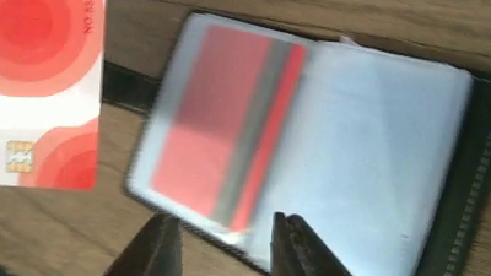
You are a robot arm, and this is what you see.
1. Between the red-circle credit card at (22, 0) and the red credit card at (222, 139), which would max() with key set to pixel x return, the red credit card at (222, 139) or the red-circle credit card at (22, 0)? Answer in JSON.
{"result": "the red credit card"}
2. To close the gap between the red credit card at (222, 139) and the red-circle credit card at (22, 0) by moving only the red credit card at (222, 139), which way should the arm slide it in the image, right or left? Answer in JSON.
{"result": "left"}
